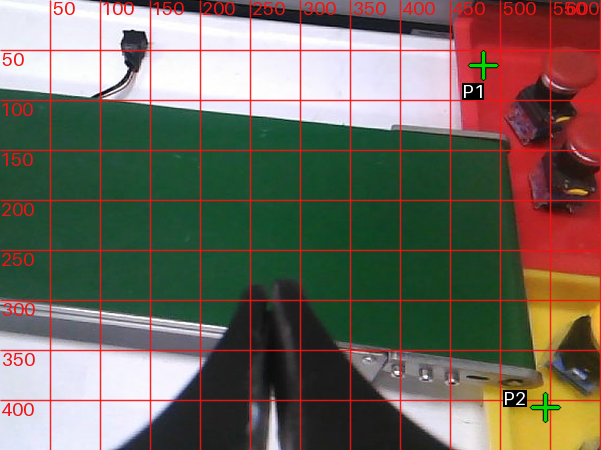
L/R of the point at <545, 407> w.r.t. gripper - Right.
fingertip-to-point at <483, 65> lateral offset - Right: 0.190 m.
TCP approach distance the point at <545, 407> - 0.162 m.
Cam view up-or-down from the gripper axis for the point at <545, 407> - Down.
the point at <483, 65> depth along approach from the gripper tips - 0.389 m.
